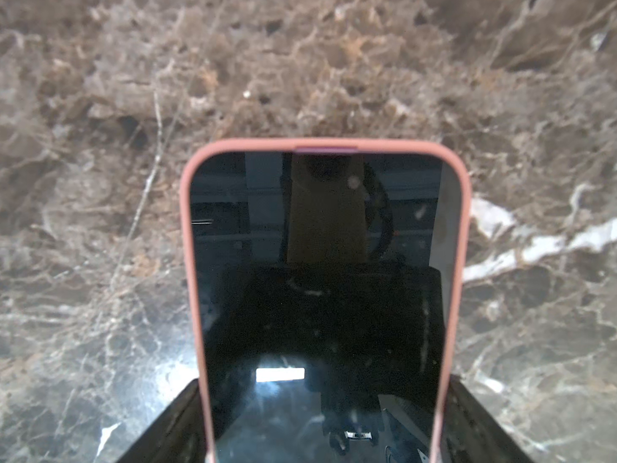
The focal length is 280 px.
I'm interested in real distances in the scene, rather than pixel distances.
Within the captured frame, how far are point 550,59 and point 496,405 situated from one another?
0.334 feet

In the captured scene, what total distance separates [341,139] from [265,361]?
0.065 m

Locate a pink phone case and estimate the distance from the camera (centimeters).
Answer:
(322, 265), 8.1 centimeters

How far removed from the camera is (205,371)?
0.088 metres

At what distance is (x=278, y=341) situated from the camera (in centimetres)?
8.5

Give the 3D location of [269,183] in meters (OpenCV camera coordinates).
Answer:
(-0.011, -0.013, 0.079)

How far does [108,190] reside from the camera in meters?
0.090

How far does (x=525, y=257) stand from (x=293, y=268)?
70 millimetres

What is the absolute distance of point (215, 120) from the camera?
0.270 ft

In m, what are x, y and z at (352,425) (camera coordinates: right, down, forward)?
(0.014, 0.057, 0.088)

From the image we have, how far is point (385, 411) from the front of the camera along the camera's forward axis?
0.087m

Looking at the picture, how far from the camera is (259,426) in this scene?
91mm

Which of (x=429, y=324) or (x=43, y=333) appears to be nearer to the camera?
(x=429, y=324)

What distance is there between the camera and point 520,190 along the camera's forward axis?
0.258 ft

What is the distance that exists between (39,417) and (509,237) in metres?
0.175

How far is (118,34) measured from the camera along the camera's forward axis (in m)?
0.080

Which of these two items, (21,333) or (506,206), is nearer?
(506,206)
